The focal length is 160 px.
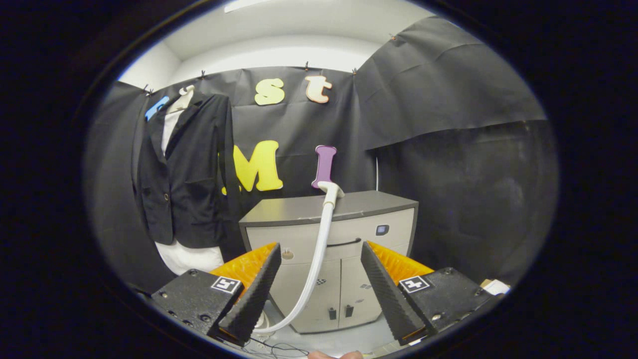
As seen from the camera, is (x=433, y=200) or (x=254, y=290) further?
(x=433, y=200)

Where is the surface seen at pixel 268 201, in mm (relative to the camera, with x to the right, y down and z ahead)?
(-222, 90, 622)

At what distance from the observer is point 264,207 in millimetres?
520

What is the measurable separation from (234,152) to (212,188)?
1.526 feet

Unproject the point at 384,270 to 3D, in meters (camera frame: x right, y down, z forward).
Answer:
(0.041, 0.069, 0.087)

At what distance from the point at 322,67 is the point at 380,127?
2.461ft

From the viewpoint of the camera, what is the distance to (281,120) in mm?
885

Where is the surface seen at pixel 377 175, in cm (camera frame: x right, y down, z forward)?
(35.6, -4.9, 102.2)

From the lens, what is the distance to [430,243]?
1.848 ft

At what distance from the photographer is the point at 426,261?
22.28 inches

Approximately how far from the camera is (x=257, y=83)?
2.640 feet

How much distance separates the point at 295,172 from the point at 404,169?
613 mm

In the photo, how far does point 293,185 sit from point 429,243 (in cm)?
81.5

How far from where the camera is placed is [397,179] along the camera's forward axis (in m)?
0.816

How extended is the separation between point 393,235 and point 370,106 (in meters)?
0.824

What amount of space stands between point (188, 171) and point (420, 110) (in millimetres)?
868

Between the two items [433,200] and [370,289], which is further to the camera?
[433,200]

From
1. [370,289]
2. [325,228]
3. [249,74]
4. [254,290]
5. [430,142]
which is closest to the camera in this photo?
[254,290]

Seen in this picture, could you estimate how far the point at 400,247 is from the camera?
0.452 metres

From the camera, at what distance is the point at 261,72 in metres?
0.805

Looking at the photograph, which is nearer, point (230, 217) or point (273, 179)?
point (230, 217)

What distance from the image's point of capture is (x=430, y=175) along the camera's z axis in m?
0.579

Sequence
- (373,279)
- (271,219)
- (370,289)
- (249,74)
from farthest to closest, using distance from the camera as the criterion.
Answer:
(249,74), (370,289), (271,219), (373,279)
